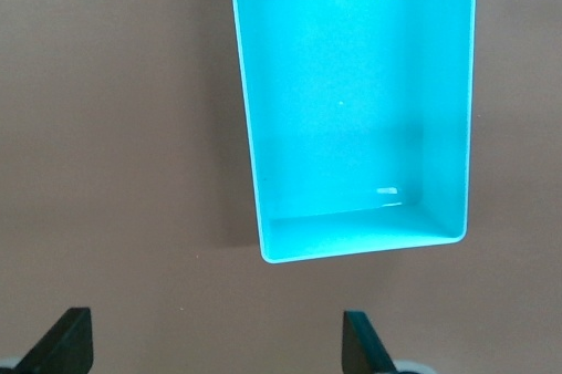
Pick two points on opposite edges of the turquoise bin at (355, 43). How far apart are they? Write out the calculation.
Real size: about 25.9 cm
Edge pixels: (247, 116), (471, 91)
Size in the image = sqrt((471 - 247)^2 + (116 - 91)^2) = 225 px
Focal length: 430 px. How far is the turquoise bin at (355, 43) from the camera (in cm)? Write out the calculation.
Distance = focal length * real size / size in the image = 430 * 25.9 / 225 = 49.5 cm
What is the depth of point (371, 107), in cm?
55.2
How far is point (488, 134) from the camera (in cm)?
56.6
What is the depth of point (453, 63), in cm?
46.6
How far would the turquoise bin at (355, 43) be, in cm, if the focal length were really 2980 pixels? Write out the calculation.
Distance = focal length * real size / size in the image = 2980 * 25.9 / 225 = 343.0 cm
